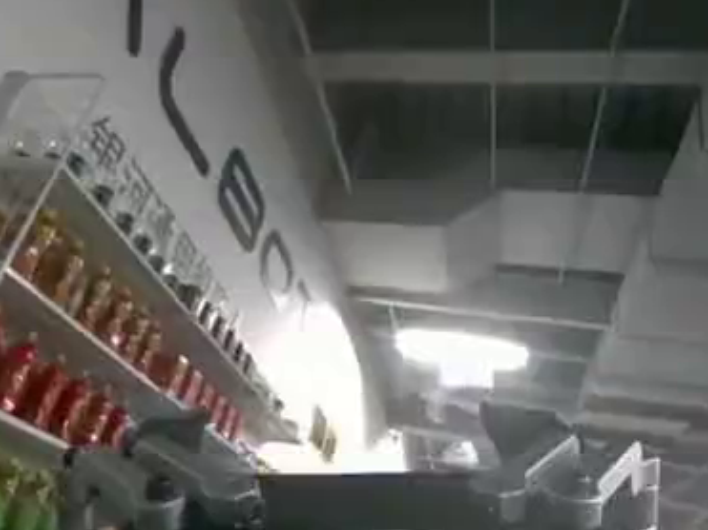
what's the real distance point (357, 60) to point (100, 386)
=> 2.58 meters
Depth estimate for point (594, 52), please.
=> 3.43 meters
How far back from the lens is point (166, 304)?
=> 2.25 meters
Compare the depth of point (100, 386) and point (707, 155). Which is farther?
=> point (707, 155)
Pick the farther one: point (147, 79) or point (357, 60).
=> point (357, 60)
Along the viewing direction, how far away is point (676, 208)?
=> 3.66 meters
